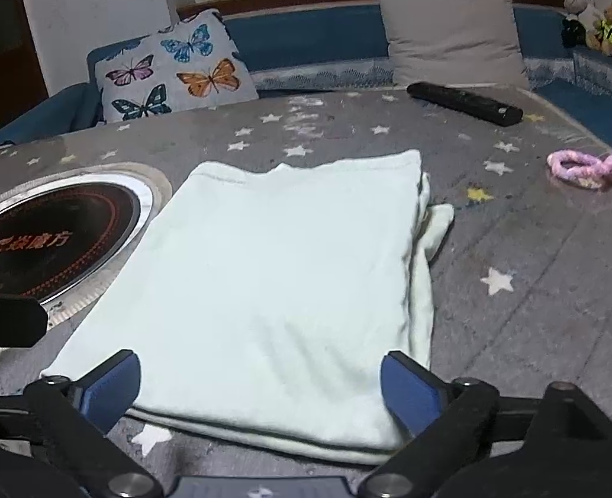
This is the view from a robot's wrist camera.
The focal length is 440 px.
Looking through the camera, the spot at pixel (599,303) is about 0.22 m away.
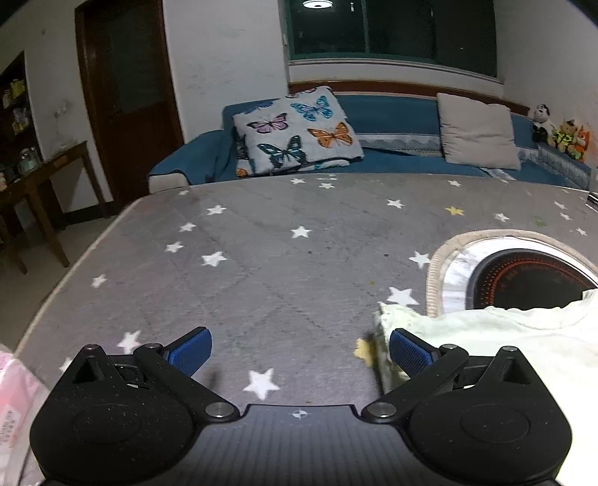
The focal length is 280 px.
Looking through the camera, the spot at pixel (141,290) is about 0.26 m away.
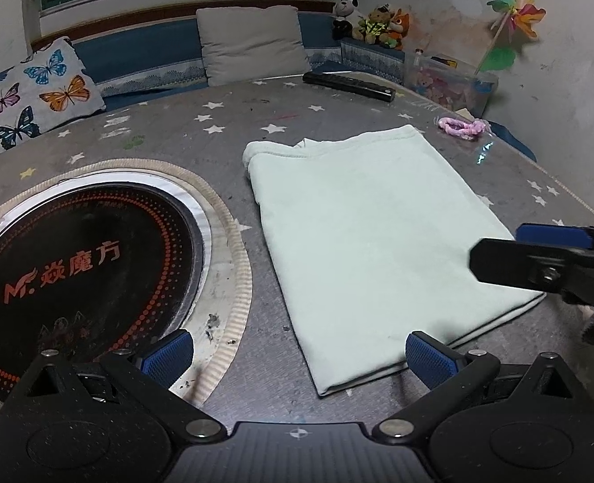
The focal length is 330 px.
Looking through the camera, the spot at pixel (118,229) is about 0.25 m away.
